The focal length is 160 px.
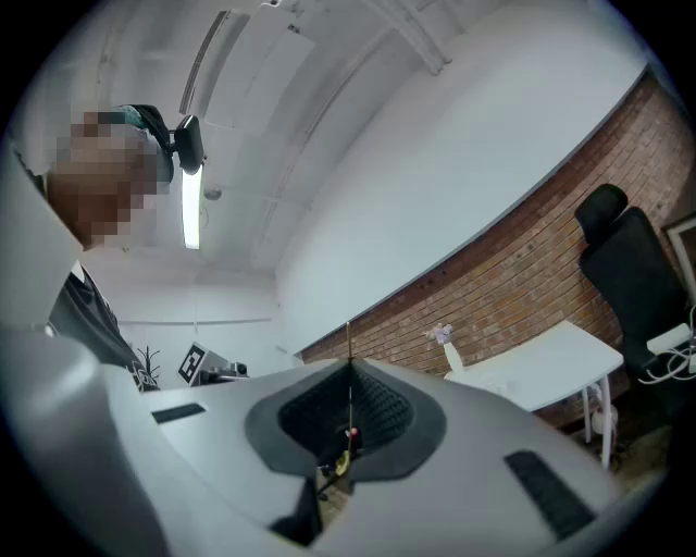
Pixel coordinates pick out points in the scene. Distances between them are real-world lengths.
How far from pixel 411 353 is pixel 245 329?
254.6 centimetres

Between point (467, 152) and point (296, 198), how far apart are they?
2.06 meters

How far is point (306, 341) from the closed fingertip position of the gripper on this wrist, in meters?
2.28

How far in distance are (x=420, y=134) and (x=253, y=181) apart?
1.94 m

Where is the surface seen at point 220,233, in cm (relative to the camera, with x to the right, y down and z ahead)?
(-203.3, -71.2, 215.5)

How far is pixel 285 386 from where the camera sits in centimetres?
6.4

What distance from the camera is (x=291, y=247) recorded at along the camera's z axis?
2652 mm

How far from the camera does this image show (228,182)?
162.1 cm

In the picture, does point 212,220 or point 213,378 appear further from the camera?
point 212,220

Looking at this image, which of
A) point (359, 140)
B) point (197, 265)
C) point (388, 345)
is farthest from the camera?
point (197, 265)

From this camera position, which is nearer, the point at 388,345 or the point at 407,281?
the point at 407,281

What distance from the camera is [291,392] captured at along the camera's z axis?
61 millimetres

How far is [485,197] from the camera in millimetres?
730

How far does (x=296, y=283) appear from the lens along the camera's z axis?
7.992 feet

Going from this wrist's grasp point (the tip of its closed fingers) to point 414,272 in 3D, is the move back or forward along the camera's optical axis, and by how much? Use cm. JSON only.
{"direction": "forward", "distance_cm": 96.8}

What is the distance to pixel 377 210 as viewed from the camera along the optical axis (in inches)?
52.63

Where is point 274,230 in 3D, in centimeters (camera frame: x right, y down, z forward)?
(-120.6, -78.3, 246.8)

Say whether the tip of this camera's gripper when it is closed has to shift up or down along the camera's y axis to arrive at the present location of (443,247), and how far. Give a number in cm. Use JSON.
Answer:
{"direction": "up", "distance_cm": 24.6}

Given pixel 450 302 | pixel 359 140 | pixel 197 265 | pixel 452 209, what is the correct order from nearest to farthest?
1. pixel 452 209
2. pixel 450 302
3. pixel 359 140
4. pixel 197 265

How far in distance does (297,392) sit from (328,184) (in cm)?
227.6

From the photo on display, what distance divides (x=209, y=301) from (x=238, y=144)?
242.0 centimetres

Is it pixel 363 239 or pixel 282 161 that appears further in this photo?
pixel 282 161

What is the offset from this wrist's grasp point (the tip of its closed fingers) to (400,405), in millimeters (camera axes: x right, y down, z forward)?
(31, 5, -44)

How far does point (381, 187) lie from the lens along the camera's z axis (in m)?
1.32

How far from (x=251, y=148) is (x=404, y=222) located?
1880 millimetres

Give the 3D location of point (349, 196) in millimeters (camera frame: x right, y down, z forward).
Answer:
(5, -867, 1626)

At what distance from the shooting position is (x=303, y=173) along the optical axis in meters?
1.87
